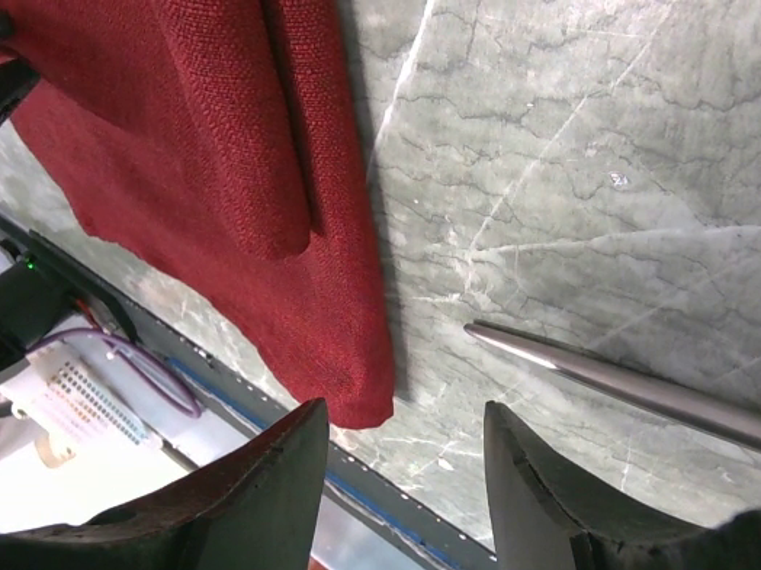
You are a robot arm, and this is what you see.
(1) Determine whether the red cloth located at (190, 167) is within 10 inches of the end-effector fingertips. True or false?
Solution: true
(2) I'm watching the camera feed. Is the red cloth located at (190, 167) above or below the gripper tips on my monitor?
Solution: above
